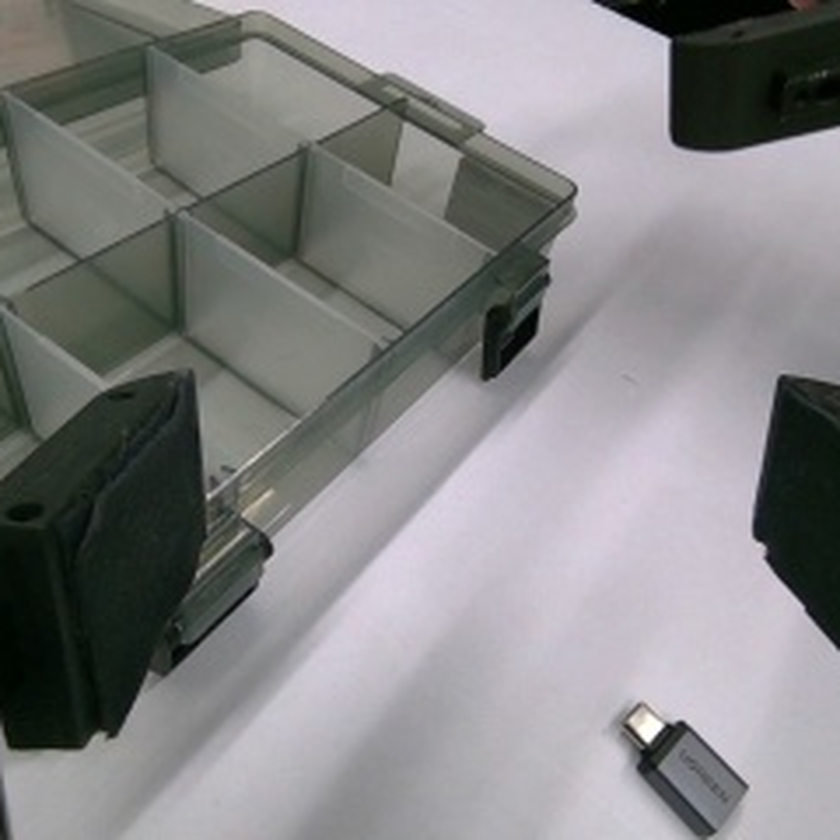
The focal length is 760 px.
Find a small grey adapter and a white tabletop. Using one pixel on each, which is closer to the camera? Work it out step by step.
Small grey adapter: pixel (687, 775), depth ≈ 15.7 cm
White tabletop: pixel (670, 435), depth ≈ 23.1 cm
Compare the depths: 15.7 < 23.1
Closer: small grey adapter
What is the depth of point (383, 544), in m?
0.185
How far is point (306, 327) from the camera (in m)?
0.177
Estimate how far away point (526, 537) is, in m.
0.195
